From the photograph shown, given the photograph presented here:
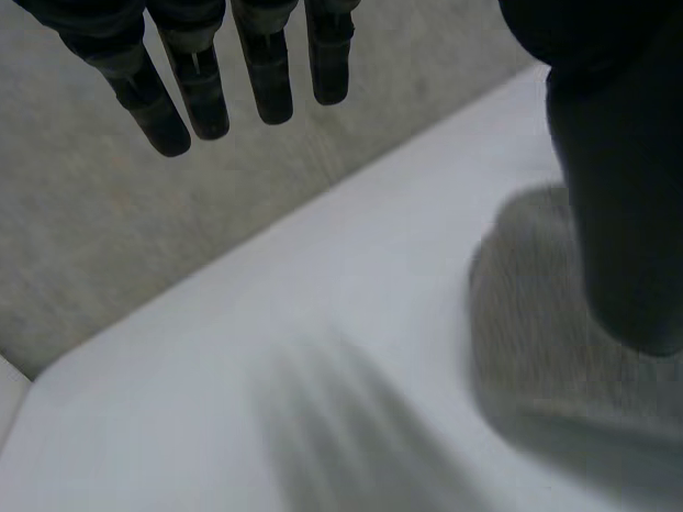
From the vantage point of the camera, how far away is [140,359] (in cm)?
52.1

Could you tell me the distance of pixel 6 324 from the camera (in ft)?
1.976

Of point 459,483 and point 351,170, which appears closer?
point 459,483

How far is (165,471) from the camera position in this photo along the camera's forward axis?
1.109 feet

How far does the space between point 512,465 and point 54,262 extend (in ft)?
2.072

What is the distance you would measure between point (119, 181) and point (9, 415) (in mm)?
333

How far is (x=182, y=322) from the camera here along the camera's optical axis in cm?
55.5

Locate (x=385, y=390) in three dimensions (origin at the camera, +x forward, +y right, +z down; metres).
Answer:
(0.311, 0.032, 0.098)

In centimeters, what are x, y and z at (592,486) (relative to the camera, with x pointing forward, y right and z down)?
(20.2, 11.9, 11.0)

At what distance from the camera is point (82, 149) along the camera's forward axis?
578 millimetres

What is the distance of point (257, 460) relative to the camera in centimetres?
30.7

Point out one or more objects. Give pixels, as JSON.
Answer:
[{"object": "towel", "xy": [538, 324]}]

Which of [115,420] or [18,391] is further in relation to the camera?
[18,391]

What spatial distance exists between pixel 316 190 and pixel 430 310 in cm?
41.2

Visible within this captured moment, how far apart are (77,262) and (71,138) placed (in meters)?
0.172

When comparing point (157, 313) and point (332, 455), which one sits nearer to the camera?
point (332, 455)

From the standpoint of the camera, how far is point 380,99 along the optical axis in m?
0.722

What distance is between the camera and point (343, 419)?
304 millimetres
